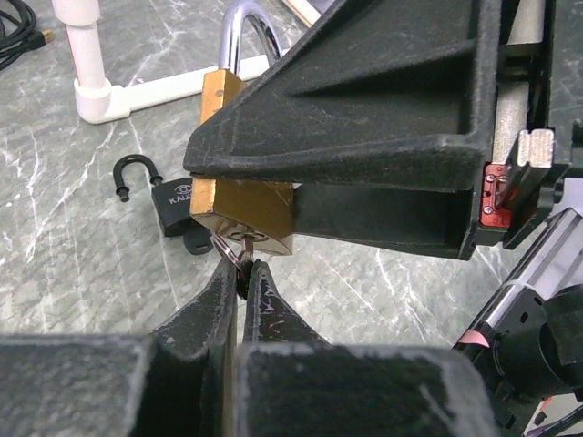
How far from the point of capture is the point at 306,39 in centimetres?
10.7

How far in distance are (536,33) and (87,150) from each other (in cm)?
38.9

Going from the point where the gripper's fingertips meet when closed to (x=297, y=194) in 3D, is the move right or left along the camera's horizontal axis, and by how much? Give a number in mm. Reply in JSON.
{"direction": "right", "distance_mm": 19}

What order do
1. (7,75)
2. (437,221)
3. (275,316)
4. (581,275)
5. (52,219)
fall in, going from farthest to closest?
(581,275) → (7,75) → (52,219) → (437,221) → (275,316)

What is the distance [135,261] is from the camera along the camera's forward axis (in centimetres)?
34.5

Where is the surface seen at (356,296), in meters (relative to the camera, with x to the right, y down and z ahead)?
(0.065, 0.078, 0.401)

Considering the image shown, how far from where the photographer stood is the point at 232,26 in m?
0.137

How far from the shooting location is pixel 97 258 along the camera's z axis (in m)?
0.336

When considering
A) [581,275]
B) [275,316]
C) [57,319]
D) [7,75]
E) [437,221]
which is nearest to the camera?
[275,316]

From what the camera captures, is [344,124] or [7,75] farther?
[7,75]

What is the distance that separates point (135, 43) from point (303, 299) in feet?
1.247

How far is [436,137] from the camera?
77mm

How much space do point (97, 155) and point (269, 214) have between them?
0.312 m

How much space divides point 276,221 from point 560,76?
96 mm

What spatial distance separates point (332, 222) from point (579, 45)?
100 mm

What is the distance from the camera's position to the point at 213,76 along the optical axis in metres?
0.129

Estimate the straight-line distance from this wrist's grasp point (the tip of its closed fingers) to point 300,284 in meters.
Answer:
0.244

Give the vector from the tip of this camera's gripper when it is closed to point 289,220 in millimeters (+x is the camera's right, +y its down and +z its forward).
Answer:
(15, -17, 18)

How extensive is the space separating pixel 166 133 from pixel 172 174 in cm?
5.6

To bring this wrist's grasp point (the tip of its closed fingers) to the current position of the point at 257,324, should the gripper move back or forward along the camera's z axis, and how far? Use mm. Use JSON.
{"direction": "back", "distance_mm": 64}

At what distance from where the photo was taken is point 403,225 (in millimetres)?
162

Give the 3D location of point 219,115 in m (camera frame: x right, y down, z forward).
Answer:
(-0.021, -0.030, 0.114)

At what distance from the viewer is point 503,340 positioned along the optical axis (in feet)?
1.316

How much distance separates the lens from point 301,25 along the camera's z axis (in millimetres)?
612

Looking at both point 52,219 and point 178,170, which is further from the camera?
point 178,170

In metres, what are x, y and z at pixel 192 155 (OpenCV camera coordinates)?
(-0.029, -0.019, 0.114)

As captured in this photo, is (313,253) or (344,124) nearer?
(344,124)
